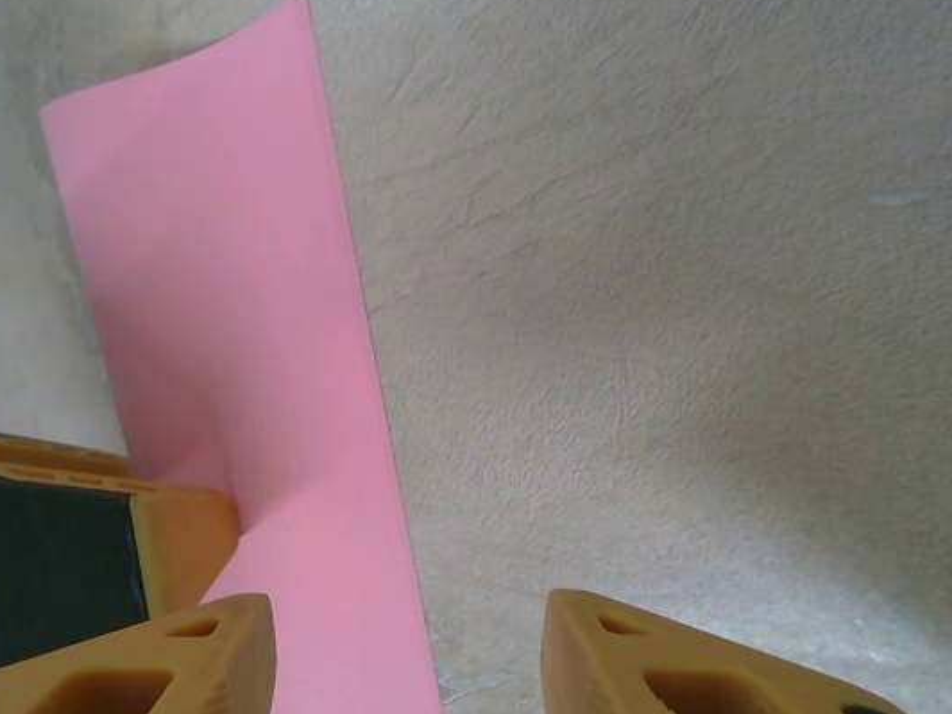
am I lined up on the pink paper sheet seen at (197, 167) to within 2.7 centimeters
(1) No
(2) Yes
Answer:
(1)
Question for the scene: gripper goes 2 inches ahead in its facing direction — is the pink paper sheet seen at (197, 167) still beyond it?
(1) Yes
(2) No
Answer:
(1)
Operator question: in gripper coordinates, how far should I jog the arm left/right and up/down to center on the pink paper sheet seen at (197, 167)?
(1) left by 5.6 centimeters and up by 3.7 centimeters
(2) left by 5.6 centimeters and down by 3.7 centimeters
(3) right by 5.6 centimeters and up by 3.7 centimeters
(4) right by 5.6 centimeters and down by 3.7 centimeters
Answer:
(1)
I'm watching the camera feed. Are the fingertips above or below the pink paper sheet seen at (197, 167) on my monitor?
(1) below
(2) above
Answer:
(1)
